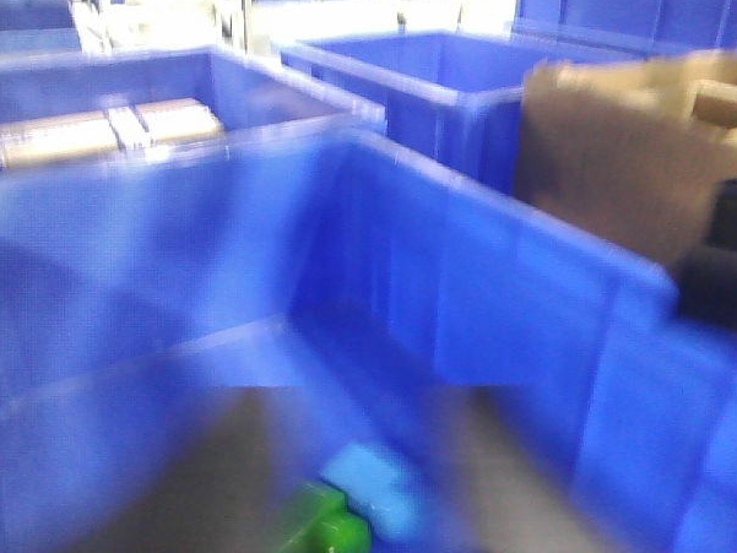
Q: Is there a green block in view?
A: Yes.
Q: Need to know how much deeper the blue bin at (494, 303) is than the point at (660, 434). Use mm. Roughly is fine. Tell me briefly.
A: 79 millimetres behind.
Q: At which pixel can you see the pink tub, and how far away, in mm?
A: I can't spot any pink tub.
